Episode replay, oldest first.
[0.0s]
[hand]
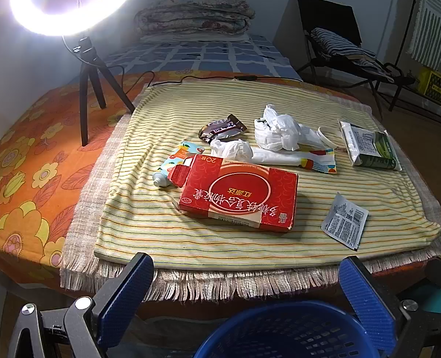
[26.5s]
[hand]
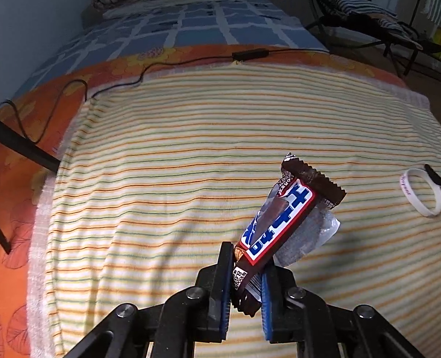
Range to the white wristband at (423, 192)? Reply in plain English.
18.3 centimetres or so.
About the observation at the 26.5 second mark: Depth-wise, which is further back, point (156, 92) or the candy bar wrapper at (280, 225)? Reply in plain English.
Point (156, 92) is the more distant one.
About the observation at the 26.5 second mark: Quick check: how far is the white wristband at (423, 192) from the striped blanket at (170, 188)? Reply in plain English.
I get 27.6 centimetres.
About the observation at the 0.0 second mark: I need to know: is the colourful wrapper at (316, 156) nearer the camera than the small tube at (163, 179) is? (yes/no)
No
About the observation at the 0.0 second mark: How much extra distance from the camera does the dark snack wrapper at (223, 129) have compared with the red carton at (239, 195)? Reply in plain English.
My estimate is 10.1 centimetres.
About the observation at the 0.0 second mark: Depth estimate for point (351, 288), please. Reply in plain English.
Its depth is about 8.2 centimetres.
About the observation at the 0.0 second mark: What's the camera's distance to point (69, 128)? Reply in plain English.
Its depth is about 39.4 centimetres.
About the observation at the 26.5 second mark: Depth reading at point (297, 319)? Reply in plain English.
Roughly 6.3 centimetres from the viewpoint.
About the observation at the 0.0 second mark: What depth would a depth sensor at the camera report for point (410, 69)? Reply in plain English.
It's about 130.0 centimetres away.
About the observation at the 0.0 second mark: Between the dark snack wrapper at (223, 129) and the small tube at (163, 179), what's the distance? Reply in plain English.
13.1 centimetres
